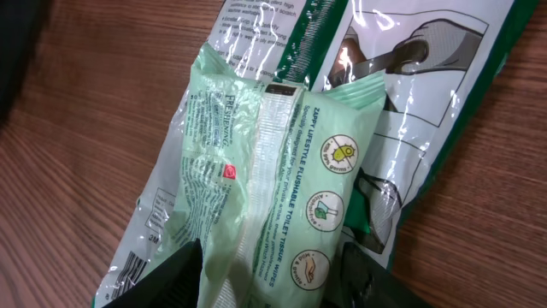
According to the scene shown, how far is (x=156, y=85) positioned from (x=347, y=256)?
0.16 m

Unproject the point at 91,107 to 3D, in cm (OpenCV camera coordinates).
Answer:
(-14.0, -3.6, 21.5)

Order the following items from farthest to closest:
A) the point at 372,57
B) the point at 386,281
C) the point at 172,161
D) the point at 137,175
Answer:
1. the point at 137,175
2. the point at 172,161
3. the point at 372,57
4. the point at 386,281

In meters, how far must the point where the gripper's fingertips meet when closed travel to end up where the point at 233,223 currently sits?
0.02

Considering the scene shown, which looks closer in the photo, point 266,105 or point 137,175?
point 266,105

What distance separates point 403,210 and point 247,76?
0.09 m

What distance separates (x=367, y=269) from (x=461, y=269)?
0.05m

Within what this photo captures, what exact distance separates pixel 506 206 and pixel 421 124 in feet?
0.13

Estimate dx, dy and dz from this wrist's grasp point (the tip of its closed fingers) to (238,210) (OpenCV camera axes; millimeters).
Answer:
(-11, -15, 3)

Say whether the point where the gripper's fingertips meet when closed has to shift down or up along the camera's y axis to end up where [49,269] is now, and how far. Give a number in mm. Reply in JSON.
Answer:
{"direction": "down", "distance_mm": 54}

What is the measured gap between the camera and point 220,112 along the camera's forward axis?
0.355 feet

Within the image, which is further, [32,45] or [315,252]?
[32,45]

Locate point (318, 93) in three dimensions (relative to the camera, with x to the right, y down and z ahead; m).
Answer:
(0.016, -0.020, 0.095)

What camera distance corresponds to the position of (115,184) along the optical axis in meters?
0.19

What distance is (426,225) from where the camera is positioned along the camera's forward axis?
0.343 ft

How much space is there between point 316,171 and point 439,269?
0.201 feet

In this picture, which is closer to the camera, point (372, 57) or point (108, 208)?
point (372, 57)

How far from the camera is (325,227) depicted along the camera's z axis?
86 mm

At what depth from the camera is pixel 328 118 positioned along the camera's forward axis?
90 millimetres

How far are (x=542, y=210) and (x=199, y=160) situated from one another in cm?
12.2

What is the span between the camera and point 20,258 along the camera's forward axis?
0.23 meters

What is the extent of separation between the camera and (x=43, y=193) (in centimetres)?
22.8

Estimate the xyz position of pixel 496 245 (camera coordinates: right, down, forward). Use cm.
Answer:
(7.8, 3.2, 9.5)

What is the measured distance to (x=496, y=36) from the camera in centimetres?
9.3

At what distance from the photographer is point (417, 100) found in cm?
9.6

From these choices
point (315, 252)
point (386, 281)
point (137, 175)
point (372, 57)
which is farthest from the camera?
point (137, 175)

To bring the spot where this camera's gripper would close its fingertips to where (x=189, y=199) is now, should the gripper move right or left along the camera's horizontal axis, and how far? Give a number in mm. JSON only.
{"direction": "left", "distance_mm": 35}
